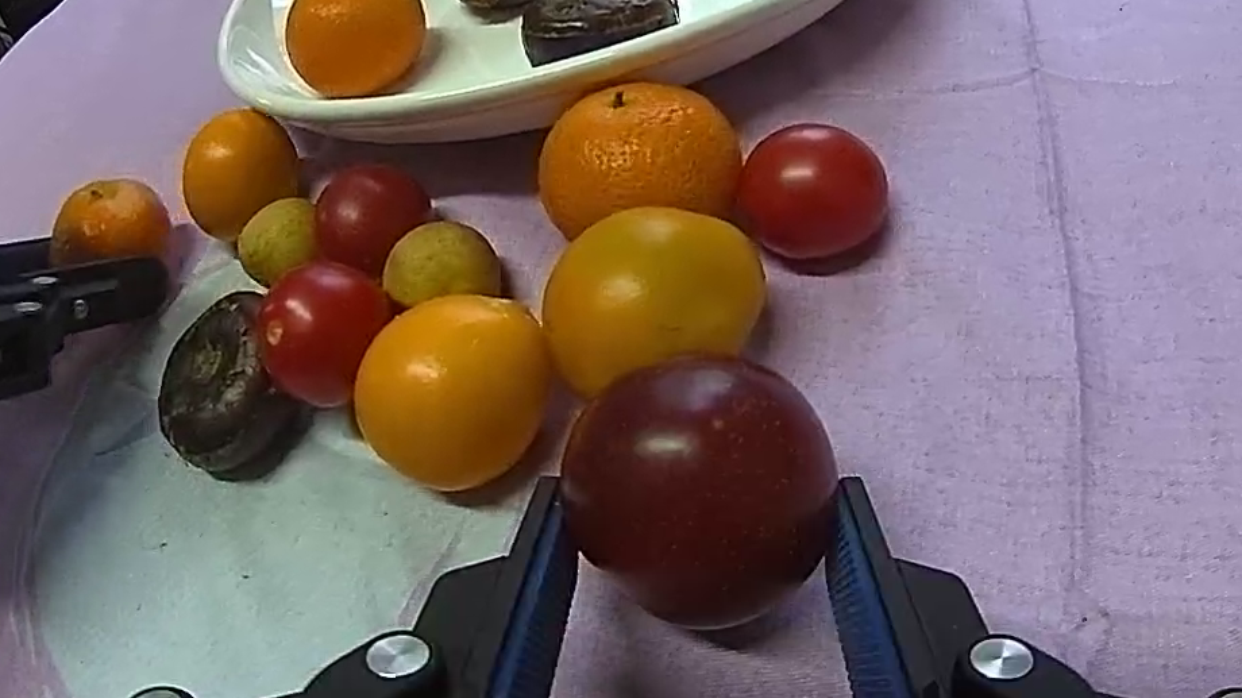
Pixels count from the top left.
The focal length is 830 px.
Locate a dark plum with one point.
x=698, y=484
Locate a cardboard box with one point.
This photo doesn't show any cardboard box.
